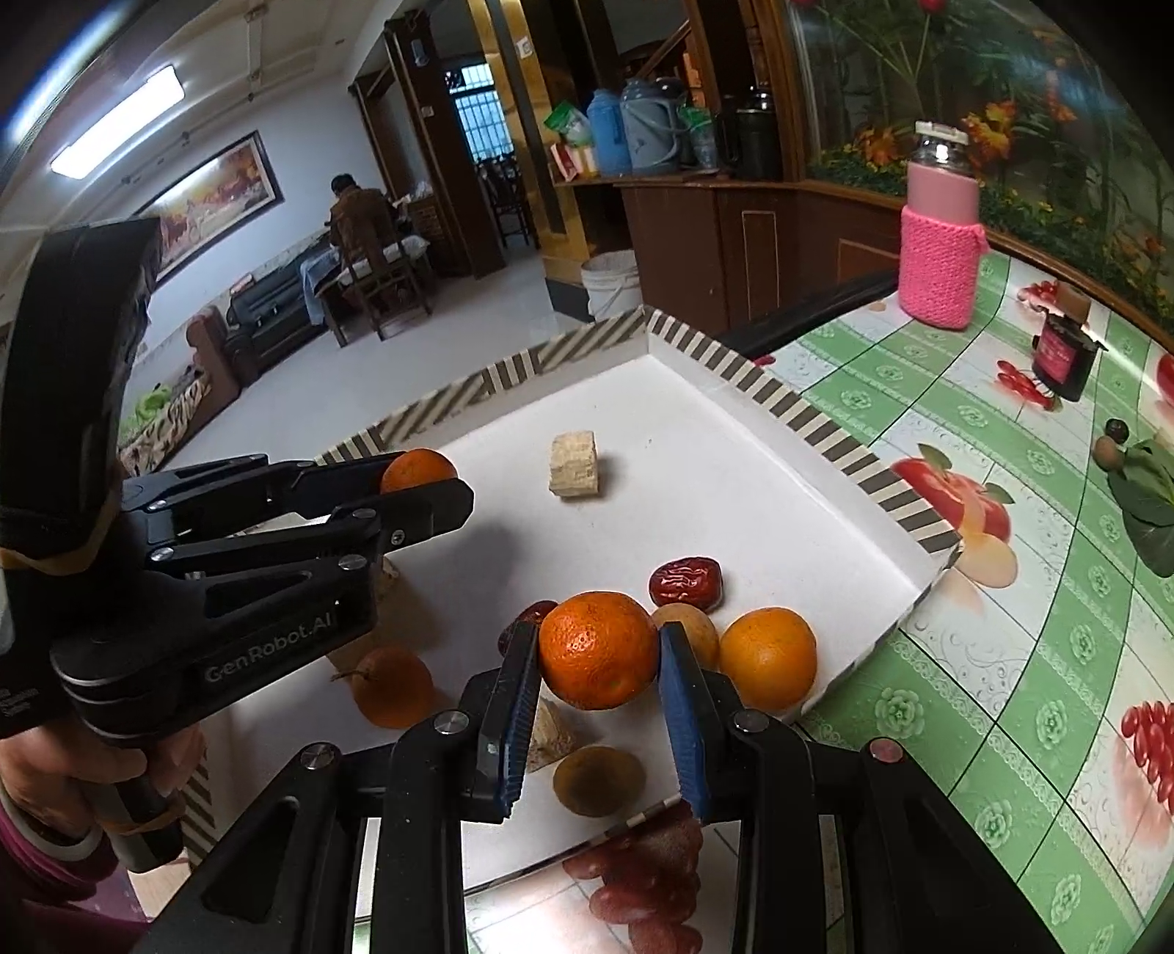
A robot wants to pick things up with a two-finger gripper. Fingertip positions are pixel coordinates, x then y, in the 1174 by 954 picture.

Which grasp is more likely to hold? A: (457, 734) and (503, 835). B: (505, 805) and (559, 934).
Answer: B

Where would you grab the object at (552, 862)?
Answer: [[562, 817], [600, 881]]

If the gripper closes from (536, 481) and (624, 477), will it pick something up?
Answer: Yes

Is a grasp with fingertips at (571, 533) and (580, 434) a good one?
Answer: Yes

